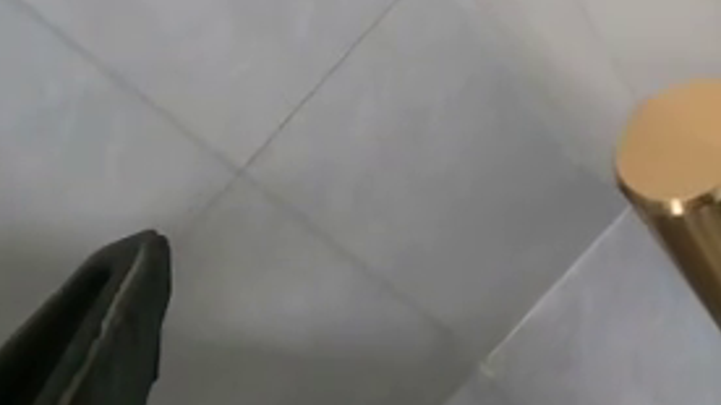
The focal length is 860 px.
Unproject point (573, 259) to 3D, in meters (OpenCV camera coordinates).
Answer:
(0.211, 0.057, 0.828)

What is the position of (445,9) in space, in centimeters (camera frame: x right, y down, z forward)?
(6.2, -13.5, 61.3)

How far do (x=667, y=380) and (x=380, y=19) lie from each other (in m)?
0.434

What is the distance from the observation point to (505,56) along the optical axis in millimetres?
647

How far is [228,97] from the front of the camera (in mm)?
589

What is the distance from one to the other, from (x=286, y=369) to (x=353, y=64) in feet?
0.975

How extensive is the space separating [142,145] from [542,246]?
390mm

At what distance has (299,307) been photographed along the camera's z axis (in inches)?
28.71

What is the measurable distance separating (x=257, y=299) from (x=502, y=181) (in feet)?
0.751

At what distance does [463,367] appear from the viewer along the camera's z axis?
862 millimetres

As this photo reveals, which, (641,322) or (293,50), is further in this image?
(641,322)

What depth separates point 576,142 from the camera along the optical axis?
2.255 ft

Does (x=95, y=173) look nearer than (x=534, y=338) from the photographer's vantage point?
Yes

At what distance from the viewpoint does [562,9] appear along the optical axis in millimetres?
455

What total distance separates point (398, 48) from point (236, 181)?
150mm

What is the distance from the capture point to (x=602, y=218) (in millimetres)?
807

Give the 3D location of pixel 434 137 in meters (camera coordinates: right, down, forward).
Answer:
(0.060, -0.050, 0.676)

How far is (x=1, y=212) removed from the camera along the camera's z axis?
57.8cm

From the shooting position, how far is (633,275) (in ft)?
2.777

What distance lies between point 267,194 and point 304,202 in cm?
3.1

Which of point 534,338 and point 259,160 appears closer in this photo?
point 259,160
